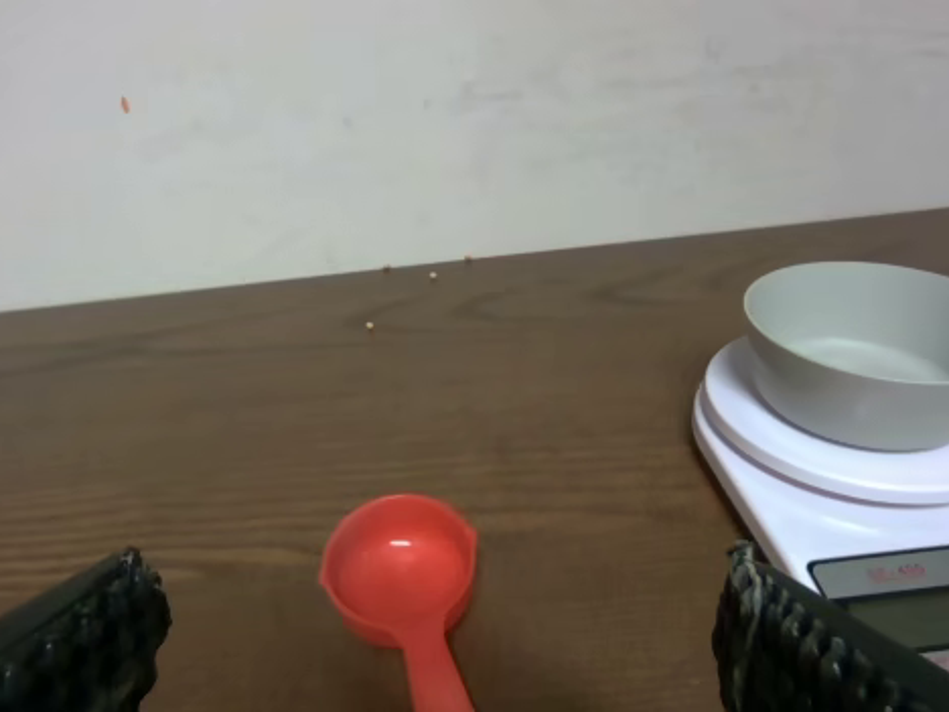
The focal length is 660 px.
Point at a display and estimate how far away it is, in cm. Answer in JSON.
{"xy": [937, 617], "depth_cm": 24.3}
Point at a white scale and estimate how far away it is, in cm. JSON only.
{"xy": [933, 536], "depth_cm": 26.9}
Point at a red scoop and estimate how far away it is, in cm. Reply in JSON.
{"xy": [396, 571], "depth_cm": 29.8}
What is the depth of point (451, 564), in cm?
29.0
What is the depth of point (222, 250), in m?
0.593
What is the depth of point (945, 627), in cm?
24.0
